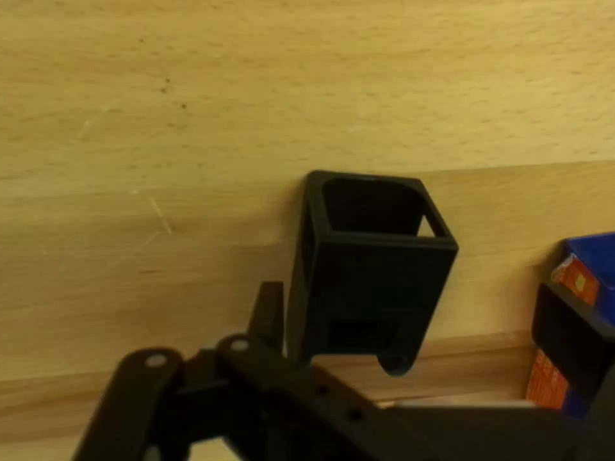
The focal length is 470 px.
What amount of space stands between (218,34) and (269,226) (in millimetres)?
74

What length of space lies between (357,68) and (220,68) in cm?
4.5

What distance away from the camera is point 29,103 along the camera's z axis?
6.03 inches

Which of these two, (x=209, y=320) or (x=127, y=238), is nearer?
(x=127, y=238)

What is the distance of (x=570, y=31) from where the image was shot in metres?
0.154

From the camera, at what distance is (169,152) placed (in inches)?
6.56

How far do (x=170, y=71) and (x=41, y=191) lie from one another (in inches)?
2.60

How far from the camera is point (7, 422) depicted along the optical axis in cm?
24.3

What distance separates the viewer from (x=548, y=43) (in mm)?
155

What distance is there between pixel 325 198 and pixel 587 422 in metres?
0.108

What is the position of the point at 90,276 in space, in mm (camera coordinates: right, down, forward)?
(-89, 19, 195)

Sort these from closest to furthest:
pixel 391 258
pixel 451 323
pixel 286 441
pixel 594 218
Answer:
pixel 286 441
pixel 391 258
pixel 594 218
pixel 451 323

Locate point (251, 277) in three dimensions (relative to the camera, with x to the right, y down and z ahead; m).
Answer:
(-0.024, 0.020, 0.203)

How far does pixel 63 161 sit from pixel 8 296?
2.80 inches

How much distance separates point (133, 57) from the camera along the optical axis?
0.484 feet

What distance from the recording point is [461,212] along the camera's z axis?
0.631ft

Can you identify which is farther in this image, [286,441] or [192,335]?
[192,335]

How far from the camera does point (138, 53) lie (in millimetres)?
147

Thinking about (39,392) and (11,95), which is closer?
(11,95)

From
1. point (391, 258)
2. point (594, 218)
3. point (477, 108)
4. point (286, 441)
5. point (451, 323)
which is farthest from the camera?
point (451, 323)

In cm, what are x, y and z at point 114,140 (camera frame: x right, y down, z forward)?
(-6.5, -3.1, 16.2)

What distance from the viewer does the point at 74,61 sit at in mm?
147

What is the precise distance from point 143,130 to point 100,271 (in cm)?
6.7
